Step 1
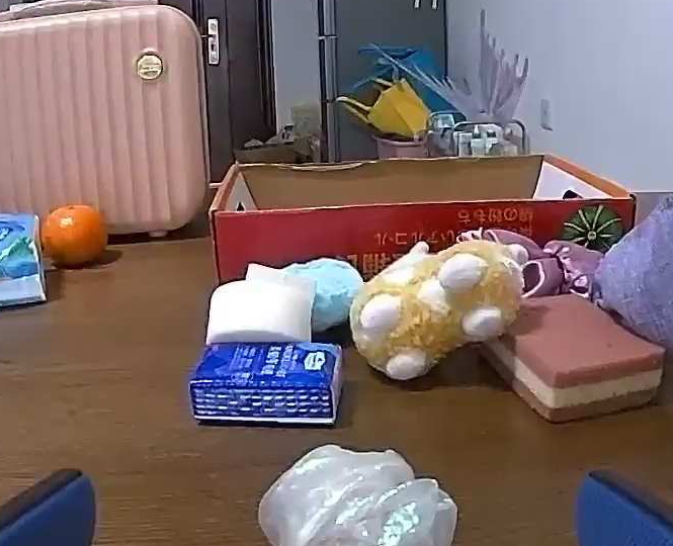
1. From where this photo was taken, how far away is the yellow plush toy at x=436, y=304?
Depth: 0.407 m.
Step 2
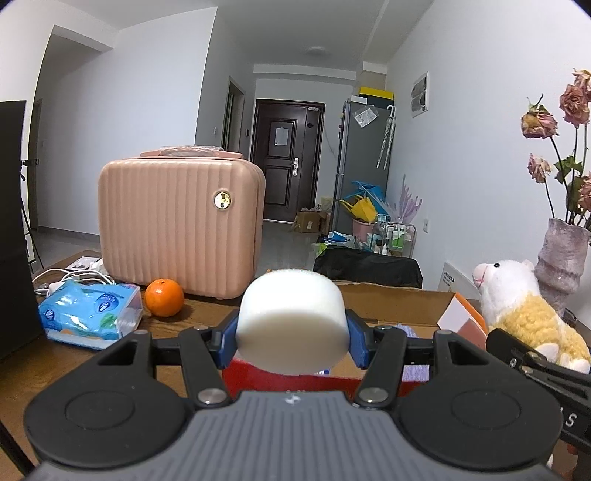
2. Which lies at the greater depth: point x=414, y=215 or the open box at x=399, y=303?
Point x=414, y=215 is deeper.
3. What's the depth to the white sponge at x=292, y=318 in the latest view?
Somewhere near 0.119 m.
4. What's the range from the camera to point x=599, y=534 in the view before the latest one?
Around 0.130 m.
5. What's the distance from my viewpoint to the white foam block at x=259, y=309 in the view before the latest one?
Somewhere near 0.423 m.
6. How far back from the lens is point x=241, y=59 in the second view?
About 3.186 m.
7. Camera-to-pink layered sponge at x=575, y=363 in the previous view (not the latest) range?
About 0.373 m from the camera.
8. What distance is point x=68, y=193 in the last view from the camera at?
About 2.637 m.
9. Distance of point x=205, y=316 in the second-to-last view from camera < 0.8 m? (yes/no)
Yes.
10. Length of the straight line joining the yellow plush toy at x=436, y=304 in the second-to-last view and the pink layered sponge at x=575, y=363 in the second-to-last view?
It's about 0.082 m.
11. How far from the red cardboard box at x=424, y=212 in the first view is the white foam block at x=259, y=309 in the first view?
About 0.182 m, straight-line.
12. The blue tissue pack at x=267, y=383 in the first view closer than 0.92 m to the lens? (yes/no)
Yes.
